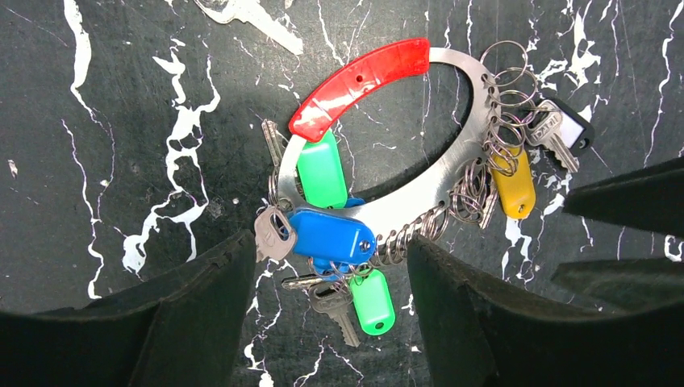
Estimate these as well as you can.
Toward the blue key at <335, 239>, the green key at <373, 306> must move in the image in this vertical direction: up.
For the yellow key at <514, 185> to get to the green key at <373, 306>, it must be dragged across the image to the left.
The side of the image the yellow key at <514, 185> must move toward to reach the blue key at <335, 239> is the left.
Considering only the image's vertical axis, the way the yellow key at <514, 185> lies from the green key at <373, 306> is up.
